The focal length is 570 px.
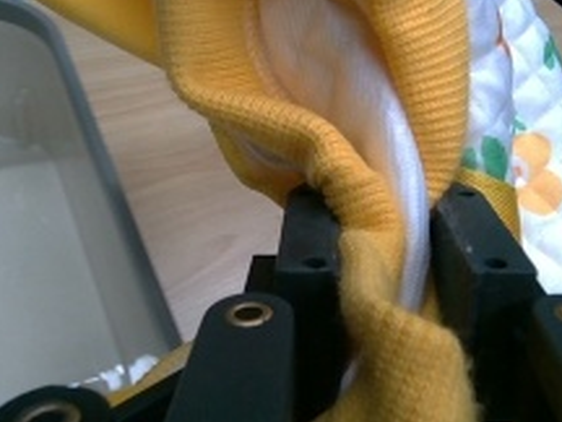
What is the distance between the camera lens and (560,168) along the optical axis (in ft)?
0.406

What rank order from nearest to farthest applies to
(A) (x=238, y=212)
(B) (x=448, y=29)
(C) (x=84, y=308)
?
(B) (x=448, y=29) < (C) (x=84, y=308) < (A) (x=238, y=212)

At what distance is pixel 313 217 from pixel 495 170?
0.040 meters

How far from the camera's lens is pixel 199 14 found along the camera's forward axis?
0.098 m

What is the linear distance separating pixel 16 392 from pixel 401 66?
0.752 feet

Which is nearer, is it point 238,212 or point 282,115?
point 282,115

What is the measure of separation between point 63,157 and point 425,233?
0.247 metres

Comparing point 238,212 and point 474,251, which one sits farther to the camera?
point 238,212

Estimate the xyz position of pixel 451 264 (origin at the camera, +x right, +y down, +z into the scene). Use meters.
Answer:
(0.025, 0.008, 0.083)

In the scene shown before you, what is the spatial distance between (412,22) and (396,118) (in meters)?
0.016

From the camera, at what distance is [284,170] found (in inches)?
4.49

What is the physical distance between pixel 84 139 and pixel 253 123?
0.509 feet

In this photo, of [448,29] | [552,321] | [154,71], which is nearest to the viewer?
[552,321]

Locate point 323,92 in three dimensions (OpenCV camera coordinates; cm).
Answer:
(0.8, -2.1, 10.0)

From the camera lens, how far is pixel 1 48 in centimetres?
27.8

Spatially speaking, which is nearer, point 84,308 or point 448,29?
point 448,29

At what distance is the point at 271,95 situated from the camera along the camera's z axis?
0.353 ft

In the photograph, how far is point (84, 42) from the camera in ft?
1.275

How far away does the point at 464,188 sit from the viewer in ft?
0.317

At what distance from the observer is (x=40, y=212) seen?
301 mm

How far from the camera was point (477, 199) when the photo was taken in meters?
0.093

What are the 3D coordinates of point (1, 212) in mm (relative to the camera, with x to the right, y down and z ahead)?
(-140, 0, 296)
